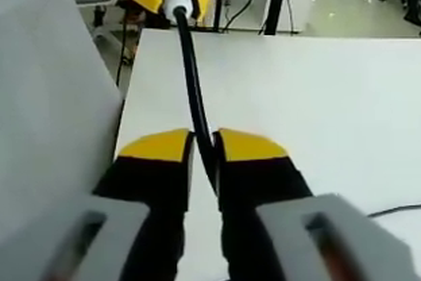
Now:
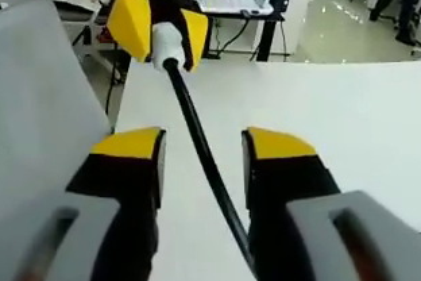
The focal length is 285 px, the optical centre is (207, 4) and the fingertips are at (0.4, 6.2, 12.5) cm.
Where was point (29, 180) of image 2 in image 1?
[42, 153]
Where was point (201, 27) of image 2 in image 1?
out of view
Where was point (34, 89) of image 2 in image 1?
[48, 62]
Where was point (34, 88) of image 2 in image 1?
[48, 61]
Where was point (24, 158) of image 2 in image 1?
[38, 131]
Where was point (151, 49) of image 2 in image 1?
[163, 0]
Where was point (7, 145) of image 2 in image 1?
[22, 117]
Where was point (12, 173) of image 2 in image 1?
[27, 146]
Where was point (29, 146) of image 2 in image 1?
[42, 119]
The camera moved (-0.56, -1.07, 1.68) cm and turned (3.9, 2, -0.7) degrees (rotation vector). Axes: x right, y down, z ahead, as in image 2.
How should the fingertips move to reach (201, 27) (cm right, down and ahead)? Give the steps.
Same point in image 1: out of view, so can't triangulate
Depth: about 19.1 cm
Right of the camera = (x - centre x) * depth / focal length = (201 - 207) * 19.1 / 285 = -0.4 cm
Down from the camera = (y - centre y) * depth / focal length = (27 - 4) * 19.1 / 285 = 1.5 cm
Offset = (right, down, depth) - fingertips = (-0.4, 1.5, 19.1) - (0.4, 6.2, 12.5) = (-0.8, -4.7, 6.6) cm
Between the fingers? no
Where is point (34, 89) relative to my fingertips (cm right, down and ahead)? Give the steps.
Same point in image 1: (48, 62)
Lens distortion: too large to triangulate
Depth: about 27.3 cm
Right of the camera: about -19.9 cm
Down from the camera: about 9.8 cm
Offset = (right, down, depth) - fingertips = (-19.9, 9.8, 27.3) - (0.4, 6.2, 12.5) = (-20.3, 3.6, 14.8) cm
Between the fingers? no
